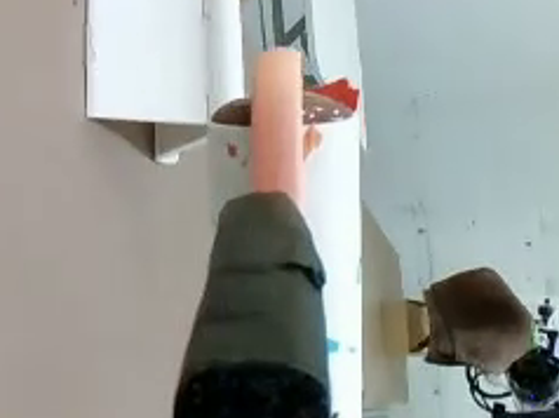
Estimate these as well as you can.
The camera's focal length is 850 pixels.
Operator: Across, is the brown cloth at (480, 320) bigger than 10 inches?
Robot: nope
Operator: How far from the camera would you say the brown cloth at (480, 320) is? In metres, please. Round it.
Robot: Its depth is about 1.03 metres.
